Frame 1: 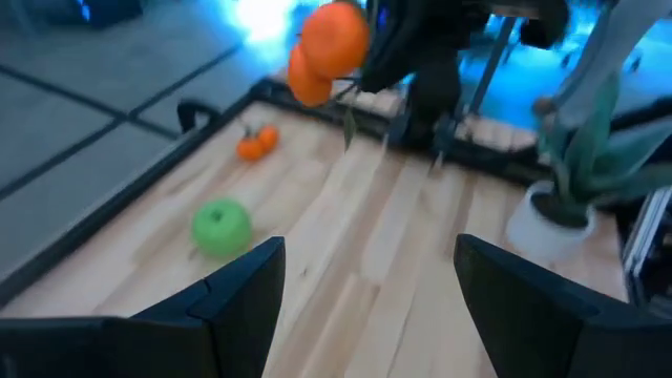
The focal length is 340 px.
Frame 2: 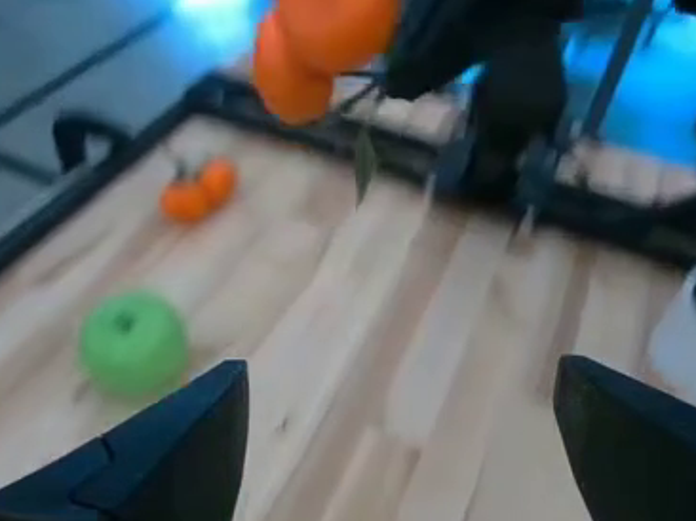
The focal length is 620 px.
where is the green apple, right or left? left
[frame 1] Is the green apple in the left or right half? left
